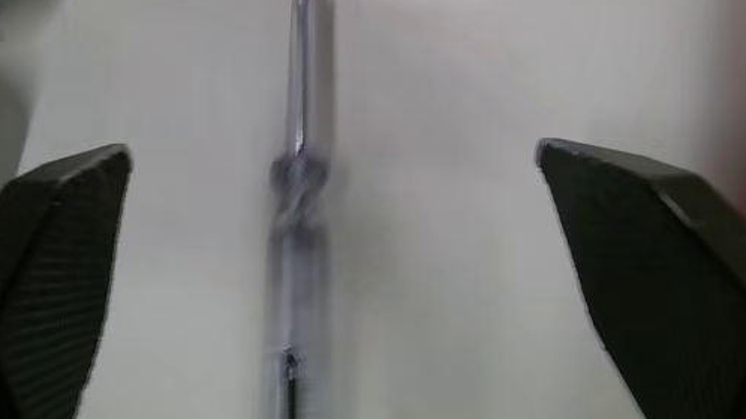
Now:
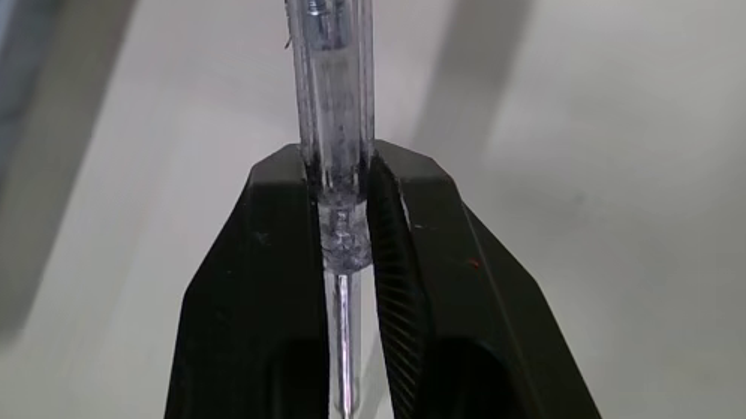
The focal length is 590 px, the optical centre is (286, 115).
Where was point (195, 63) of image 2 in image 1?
hidden
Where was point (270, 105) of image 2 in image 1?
[145, 233]
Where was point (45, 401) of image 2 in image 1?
out of view
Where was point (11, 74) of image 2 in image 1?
out of view
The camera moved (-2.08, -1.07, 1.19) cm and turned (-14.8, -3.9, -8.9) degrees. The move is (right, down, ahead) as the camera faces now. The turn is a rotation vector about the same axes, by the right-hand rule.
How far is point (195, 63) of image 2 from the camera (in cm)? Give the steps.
Match in image 1: hidden, so can't triangulate
Depth ≈ 13.0 cm
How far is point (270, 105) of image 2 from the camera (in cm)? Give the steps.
Match in image 1: (145, 233)
Lens distortion: small
Corrected for the turn = (145, 233) rotated by (14.8, 3.9, 8.9) degrees = (184, 60)
Disparity in x = 184 − 270 = -86 px
Pixels from centre = 184 − 286 = -102 px
Depth = (focal length × move right − pixels from centre × move ahead) ÷ disparity = (590 × (-2.08) − (-102) × 1.19) ÷ (-86) = (-1227.2 − (-121.38)) ÷ (-86) = -1105.82 ÷ (-86) = 12.9 cm
